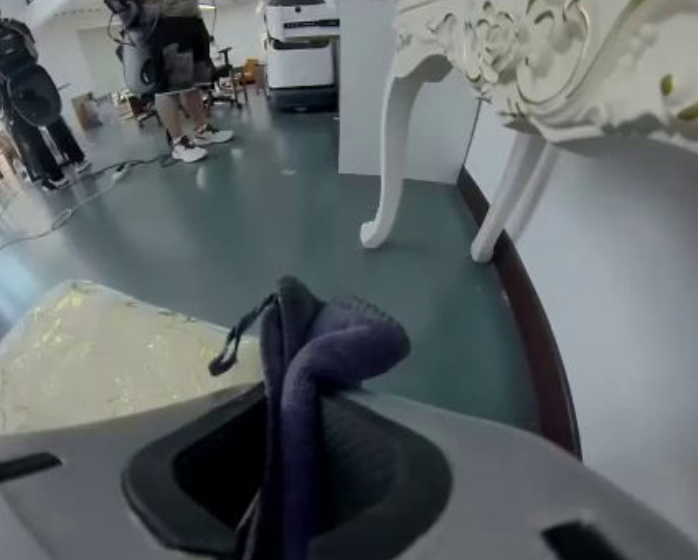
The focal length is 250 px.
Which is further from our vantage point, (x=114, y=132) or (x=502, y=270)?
(x=114, y=132)

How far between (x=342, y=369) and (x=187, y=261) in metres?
0.81

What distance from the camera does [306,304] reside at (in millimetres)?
111

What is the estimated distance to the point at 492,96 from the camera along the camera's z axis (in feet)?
0.40

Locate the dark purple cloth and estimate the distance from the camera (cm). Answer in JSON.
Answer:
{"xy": [320, 339], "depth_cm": 9.9}

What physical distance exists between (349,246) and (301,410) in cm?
74.7

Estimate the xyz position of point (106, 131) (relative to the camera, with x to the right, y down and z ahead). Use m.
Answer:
(-3.305, -2.089, 2.042)

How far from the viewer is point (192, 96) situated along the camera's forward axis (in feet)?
3.70

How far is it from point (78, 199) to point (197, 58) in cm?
116.7

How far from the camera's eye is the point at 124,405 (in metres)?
0.09

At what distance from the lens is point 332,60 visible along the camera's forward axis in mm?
1744

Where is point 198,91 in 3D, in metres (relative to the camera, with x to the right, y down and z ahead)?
(-0.913, -1.224, 1.135)

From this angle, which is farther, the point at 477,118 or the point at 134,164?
the point at 134,164

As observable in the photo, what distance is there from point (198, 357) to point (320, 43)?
255.3 cm

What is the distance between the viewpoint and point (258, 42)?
397.1cm

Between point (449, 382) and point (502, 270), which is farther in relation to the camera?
point (502, 270)

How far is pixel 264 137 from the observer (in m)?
1.51

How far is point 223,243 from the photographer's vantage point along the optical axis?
77.6 cm
